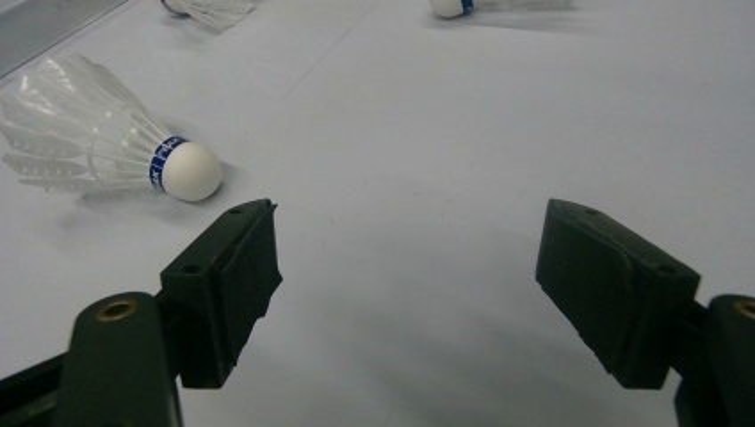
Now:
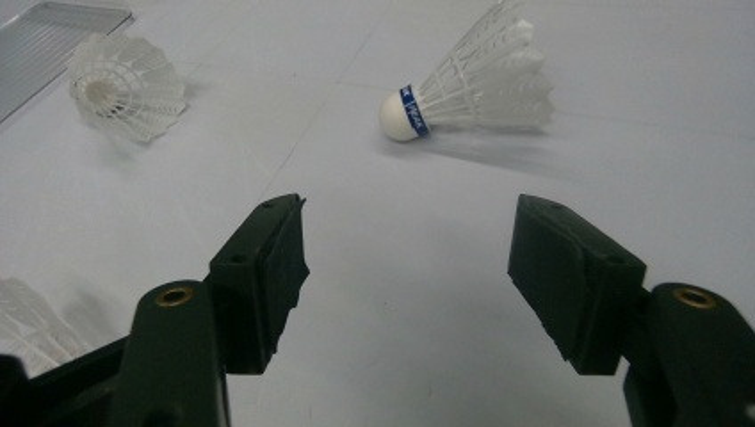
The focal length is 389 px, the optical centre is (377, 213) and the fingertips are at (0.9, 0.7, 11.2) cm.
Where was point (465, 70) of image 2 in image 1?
out of view
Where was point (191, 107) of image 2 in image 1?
[257, 9]
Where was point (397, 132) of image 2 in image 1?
[446, 4]
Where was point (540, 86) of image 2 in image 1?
out of view
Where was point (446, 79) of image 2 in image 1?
out of view
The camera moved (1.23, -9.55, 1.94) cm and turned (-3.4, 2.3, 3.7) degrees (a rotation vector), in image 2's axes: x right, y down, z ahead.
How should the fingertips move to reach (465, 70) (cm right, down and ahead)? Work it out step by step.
In image 1: out of view, so can't triangulate
Depth ≈ 17.3 cm
Right of the camera = (x − centre x) × depth ÷ focal length = (465 − 377) × 17.3 ÷ 389 = 3.9 cm
Down from the camera = (y − centre y) × depth ÷ focal length = (70 − 213) × 17.3 ÷ 389 = -6.4 cm
From the fingertips = (right, down, depth) − fingertips = (3.9, -6.4, 17.3) − (0.9, 0.7, 11.2) = (3.0, -7.1, 6.1) cm
Is that point where the fingertips would close? no
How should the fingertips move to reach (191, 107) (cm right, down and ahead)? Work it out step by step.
In image 1: (257, 9)
Lens distortion: small
With the camera's turn undone = (257, 9) rotated by (3.4, -2.3, -3.7) degrees = (221, -15)
Parallax in y = -15 − 107 = -122 px
Pixels from centre = -15 − 213 = -228 px
Depth = (focal length × move down − pixels from centre × move ahead) ÷ parallax = (389 × (-9.55) − (-228) × 1.94) ÷ (-122) = (-3714.95 − (-442.32)) ÷ (-122) = -3272.63 ÷ (-122) = 26.8 cm
Right of the camera = (x − centre x) × depth ÷ focal length = (191 − 377) × 26.8 ÷ 389 = -12.8 cm
Down from the camera = (y − centre y) × depth ÷ focal length = (107 − 213) × 26.8 ÷ 389 = -7.3 cm
From the fingertips = (right, down, depth) − fingertips = (-12.8, -7.3, 26.8) − (0.9, 0.7, 11.2) = (-13.7, -8.0, 15.6) cm
Is that point where the fingertips would close? no
